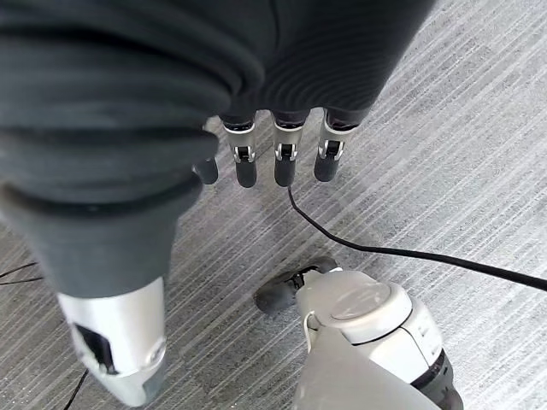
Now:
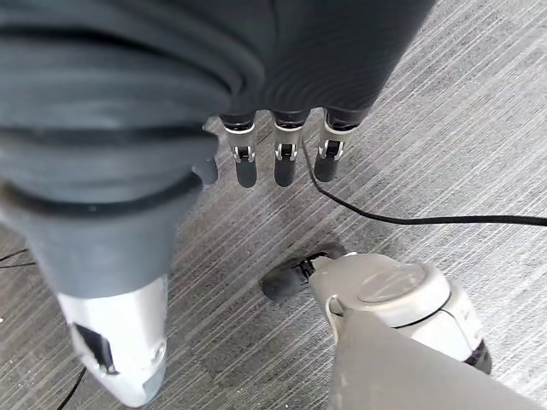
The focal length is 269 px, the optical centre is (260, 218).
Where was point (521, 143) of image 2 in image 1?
[501, 161]
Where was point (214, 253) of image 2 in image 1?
[210, 268]
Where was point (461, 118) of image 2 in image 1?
[443, 137]
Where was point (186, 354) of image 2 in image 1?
[181, 369]
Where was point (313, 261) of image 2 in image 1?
[304, 275]
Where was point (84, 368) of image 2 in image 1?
[79, 384]
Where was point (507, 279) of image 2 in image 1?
[492, 291]
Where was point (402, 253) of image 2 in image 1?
[391, 266]
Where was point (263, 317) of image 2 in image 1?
[257, 330]
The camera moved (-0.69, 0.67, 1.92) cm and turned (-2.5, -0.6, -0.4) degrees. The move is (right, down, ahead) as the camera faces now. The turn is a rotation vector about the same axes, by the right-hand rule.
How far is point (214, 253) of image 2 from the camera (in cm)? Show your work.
Match in image 1: (210, 268)
Lens distortion: small
With the camera's turn undone = (210, 268) rotated by (2.5, 0.6, 0.4) degrees = (213, 256)
Shift in y = 256 - 253 = 3 px, too small to triangulate
Depth by eye ≈ 57.2 cm
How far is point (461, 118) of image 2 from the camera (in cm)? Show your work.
Match in image 1: (443, 137)
Lens distortion: small
With the camera's turn undone = (443, 137) rotated by (2.5, 0.6, 0.4) degrees = (450, 125)
Shift in x = 450 - 461 = -11 px
Pixels from centre = 450 - 260 = 190 px
Depth = (focal length × move right - pixels from centre × move ahead) / shift = (269 × (-0.69) - 190 × 1.92) / (-11) = (-185.61 - 364.8) / (-11) = -550.41 / (-11) = 50.0 cm
